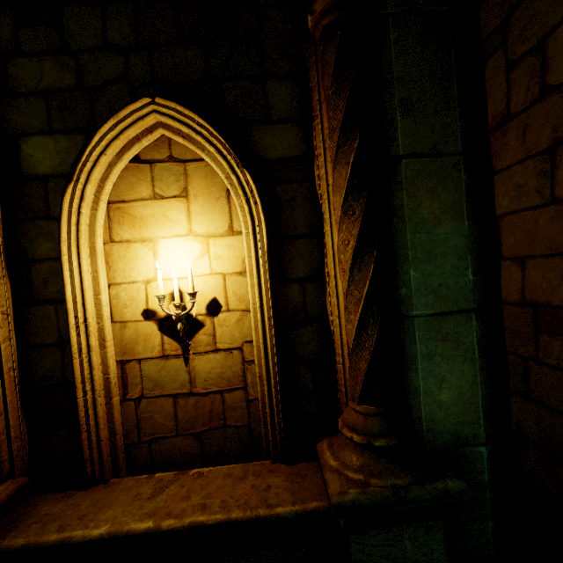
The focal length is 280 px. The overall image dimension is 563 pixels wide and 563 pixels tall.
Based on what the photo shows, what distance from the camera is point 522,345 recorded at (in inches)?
86.8

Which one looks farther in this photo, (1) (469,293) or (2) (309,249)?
(2) (309,249)

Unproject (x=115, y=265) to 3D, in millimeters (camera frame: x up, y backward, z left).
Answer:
(183, -3158, 1860)

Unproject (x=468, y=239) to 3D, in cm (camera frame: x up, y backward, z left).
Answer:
(37, -250, -166)

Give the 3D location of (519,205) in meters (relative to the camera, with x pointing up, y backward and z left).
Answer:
(0.57, -2.11, -1.78)

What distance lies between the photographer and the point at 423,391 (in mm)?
2510

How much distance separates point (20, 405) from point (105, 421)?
32.6 inches

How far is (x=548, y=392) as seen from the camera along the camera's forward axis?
2027 mm

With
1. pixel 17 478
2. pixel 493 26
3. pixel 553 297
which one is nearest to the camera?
pixel 553 297

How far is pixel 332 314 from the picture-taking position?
9.92 ft

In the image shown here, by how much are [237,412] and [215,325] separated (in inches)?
40.2

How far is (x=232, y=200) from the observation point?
321 cm

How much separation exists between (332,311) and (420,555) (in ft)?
7.25

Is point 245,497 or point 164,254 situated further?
point 164,254

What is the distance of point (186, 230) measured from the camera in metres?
3.19

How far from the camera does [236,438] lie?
3.25 m

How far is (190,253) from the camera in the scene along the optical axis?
10.5 feet

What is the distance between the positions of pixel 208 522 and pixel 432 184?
3512mm

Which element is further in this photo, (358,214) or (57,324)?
(57,324)

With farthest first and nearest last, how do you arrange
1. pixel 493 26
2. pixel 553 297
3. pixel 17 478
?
pixel 17 478 > pixel 493 26 > pixel 553 297

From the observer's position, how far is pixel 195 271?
320cm

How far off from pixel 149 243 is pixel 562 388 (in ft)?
12.5

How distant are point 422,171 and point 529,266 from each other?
1.11 metres
